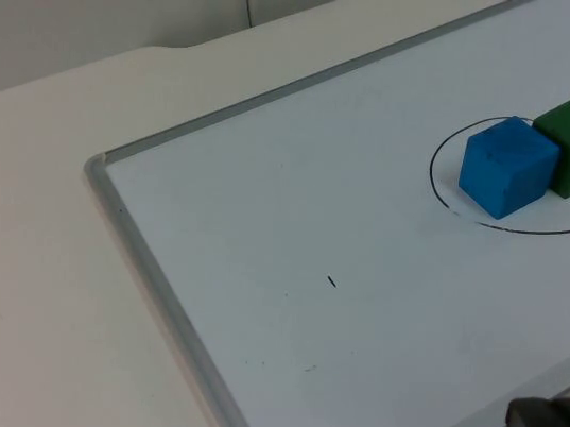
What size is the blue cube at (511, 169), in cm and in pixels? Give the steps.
Actual size ≈ 7.6 cm
Endpoints: (473, 135), (542, 196)
Size in pixels = √((542 - 473)² + (196 - 135)²) = 92 px
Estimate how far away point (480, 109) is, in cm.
61.4
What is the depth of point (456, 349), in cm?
44.3
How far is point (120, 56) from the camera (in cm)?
71.5
